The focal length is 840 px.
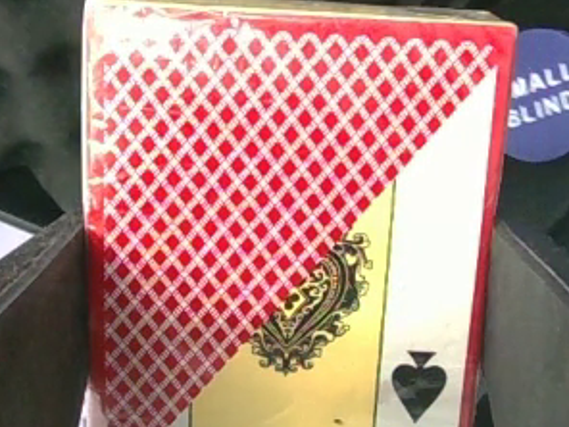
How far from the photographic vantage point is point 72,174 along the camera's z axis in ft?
1.165

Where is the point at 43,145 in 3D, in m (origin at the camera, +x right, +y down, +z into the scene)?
(-0.101, -0.029, 0.351)

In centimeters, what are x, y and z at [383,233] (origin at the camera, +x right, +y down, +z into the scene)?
(1.5, 0.3, 13.0)

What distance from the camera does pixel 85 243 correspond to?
0.435ft

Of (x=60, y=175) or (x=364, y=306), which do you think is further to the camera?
(x=60, y=175)

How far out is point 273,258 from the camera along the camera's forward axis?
0.131 meters

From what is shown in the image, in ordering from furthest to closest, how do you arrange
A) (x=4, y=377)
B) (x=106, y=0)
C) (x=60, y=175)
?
(x=60, y=175) → (x=106, y=0) → (x=4, y=377)

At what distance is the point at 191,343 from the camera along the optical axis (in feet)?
0.447

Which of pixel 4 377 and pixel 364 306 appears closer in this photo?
pixel 4 377

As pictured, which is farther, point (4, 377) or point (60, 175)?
point (60, 175)

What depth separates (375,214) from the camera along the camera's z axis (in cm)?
12.9

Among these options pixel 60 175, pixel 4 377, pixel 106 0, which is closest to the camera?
pixel 4 377

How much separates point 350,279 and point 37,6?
232 millimetres

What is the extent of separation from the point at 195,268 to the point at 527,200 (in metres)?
0.195

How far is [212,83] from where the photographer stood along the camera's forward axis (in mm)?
125

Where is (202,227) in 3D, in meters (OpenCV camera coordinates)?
(-0.013, 0.002, 0.130)

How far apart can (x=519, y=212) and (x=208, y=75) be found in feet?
0.660

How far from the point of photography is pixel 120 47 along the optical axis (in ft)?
0.404

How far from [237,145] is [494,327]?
49 mm

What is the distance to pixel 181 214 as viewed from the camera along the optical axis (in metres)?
0.130

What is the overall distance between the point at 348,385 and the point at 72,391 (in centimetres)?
4.3

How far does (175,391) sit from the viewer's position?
139 mm
